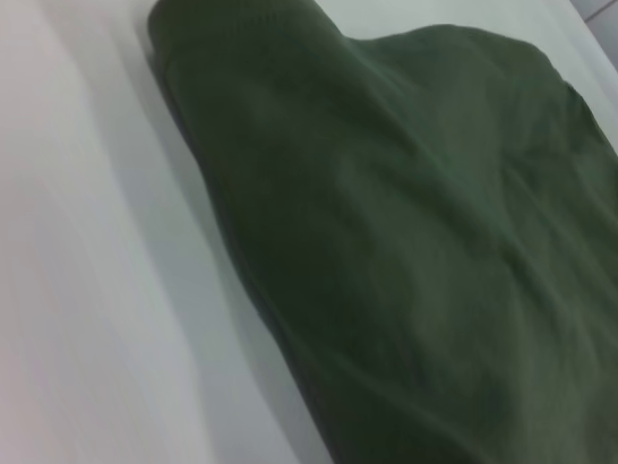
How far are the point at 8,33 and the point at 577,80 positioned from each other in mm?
527

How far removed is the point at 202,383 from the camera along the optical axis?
189 millimetres

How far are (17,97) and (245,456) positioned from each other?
4.55 inches

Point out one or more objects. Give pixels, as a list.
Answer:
- shirt (436, 257)

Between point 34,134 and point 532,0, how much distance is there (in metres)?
0.560

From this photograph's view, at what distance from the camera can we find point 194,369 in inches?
7.46

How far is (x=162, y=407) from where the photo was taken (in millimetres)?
177

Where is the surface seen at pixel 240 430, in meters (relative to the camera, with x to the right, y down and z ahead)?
(-0.019, 0.055, 0.190)

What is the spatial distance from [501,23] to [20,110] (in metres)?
0.434

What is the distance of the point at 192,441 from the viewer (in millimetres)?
178

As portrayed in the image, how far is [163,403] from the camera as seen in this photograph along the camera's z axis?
0.178 metres

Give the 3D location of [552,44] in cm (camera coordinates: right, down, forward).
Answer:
(21.5, -16.6, 61.0)

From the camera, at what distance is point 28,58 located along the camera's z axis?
19.9cm

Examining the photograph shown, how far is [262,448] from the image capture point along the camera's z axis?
19.2 cm

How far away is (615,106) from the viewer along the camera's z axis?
2.155 ft
